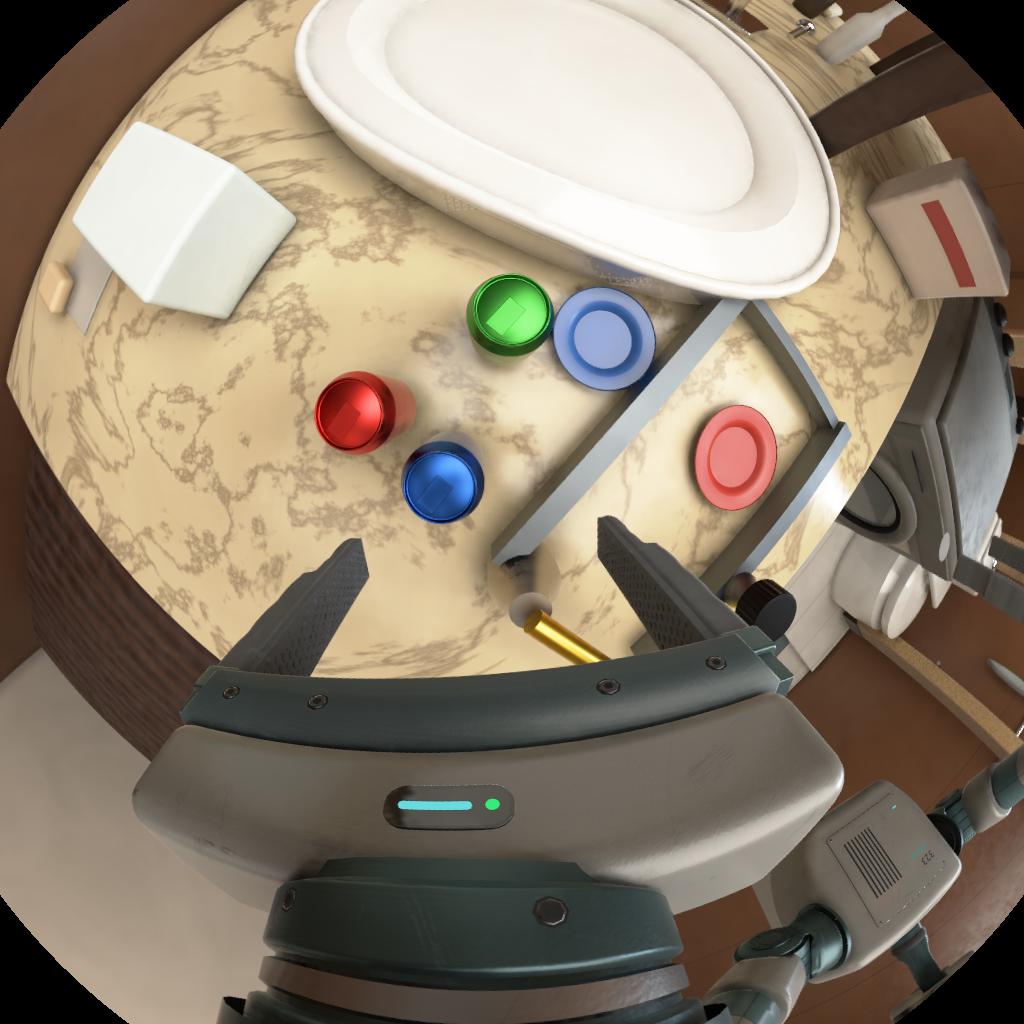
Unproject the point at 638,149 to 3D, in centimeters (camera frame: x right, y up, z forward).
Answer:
(12.7, 36.3, 24.9)

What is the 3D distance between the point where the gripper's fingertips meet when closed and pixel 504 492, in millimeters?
167

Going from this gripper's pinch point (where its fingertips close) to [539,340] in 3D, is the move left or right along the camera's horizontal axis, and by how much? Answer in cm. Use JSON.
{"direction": "right", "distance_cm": 3.5}

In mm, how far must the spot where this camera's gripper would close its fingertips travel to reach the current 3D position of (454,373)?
196

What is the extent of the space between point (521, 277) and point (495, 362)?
0.294 feet

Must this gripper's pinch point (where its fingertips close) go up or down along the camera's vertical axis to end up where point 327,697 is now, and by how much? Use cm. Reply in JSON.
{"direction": "down", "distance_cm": 1.9}

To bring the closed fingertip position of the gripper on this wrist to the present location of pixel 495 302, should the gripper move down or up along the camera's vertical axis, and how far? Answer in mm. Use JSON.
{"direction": "up", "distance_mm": 153}

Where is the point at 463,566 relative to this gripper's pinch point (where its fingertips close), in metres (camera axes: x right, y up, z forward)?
(-0.032, -0.036, 0.182)

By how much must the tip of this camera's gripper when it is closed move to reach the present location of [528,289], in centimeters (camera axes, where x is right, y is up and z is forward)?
(2.8, 16.3, 1.3)

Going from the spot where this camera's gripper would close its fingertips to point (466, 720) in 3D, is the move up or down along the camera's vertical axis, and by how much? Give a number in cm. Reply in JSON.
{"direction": "down", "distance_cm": 1.8}

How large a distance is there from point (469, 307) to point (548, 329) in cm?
5.4

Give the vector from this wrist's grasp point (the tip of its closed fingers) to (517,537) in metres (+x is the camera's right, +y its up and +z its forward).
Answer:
(0.022, -0.003, 0.129)

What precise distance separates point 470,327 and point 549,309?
0.053 m

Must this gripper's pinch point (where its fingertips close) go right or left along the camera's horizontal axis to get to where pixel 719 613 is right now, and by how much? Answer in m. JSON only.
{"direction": "right", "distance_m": 0.080}

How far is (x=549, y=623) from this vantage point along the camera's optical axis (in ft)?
0.944

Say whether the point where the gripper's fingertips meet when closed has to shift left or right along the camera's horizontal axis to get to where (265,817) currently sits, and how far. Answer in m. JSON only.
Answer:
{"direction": "left", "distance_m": 0.020}

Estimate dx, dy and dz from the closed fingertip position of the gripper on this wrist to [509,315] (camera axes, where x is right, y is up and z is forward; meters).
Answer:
(0.016, 0.145, 0.017)

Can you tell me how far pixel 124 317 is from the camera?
0.867 feet

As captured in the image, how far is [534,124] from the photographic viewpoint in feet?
0.781

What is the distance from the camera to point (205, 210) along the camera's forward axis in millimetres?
159
